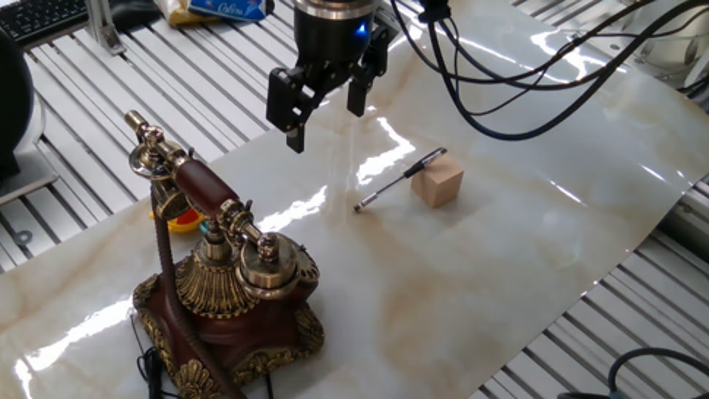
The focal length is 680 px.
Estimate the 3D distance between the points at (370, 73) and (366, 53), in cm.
2.2
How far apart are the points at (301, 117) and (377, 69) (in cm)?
10.9
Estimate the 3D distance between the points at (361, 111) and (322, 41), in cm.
14.6
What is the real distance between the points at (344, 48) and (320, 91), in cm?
5.6
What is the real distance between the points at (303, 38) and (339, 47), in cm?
3.6
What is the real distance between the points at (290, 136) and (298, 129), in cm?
1.3
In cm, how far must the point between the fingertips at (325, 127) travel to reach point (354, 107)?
4.4
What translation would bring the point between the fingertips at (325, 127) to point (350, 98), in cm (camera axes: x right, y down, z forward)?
2.8, -3.5, 1.1
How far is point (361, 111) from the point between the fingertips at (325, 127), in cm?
4.6
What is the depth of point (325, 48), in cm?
62.3
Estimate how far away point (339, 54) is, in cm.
62.7
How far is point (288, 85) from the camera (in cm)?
63.5
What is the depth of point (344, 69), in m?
0.681
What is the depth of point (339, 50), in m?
0.624
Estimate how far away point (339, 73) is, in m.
0.680
